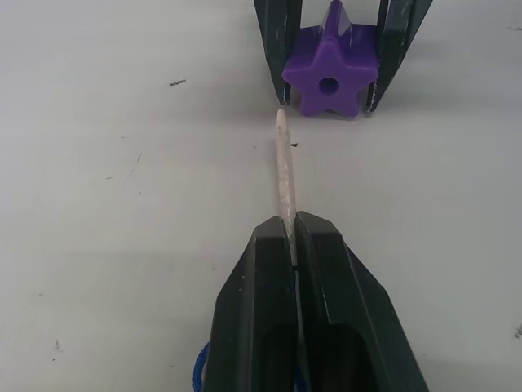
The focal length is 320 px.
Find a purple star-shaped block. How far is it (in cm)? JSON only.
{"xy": [332, 64], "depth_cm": 10.8}
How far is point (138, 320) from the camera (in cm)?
9.2
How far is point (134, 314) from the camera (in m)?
0.093
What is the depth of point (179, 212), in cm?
11.0
